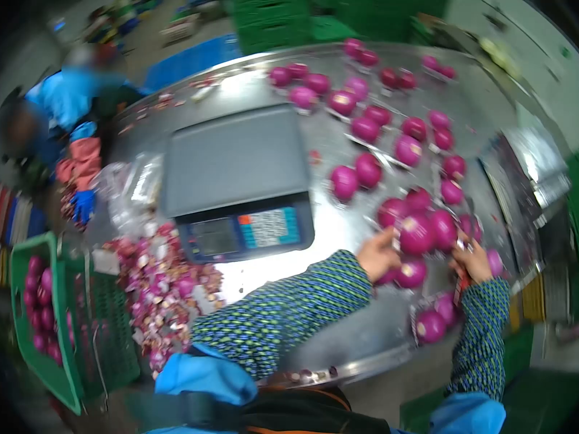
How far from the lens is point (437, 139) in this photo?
1.747 ft

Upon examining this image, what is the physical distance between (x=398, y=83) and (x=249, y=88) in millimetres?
532

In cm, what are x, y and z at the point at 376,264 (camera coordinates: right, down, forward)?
(12.9, 7.2, 31.0)

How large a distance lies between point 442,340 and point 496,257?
28.3cm

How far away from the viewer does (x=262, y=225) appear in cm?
46.6

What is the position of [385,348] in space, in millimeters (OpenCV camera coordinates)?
(240, 333, 451)

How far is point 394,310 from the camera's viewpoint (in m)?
0.43

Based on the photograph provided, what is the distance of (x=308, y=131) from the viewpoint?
0.63 m

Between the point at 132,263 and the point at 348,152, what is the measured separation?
0.69 metres

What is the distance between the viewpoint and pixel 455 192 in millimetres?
472

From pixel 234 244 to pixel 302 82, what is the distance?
559mm

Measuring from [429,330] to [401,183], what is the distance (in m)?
0.38

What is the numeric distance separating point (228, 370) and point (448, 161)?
672mm

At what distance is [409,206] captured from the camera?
0.44m

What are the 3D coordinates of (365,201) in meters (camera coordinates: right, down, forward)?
(0.200, -0.041, 0.558)

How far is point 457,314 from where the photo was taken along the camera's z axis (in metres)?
0.36

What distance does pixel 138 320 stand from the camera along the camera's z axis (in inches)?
17.58

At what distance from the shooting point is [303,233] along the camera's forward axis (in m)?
0.48
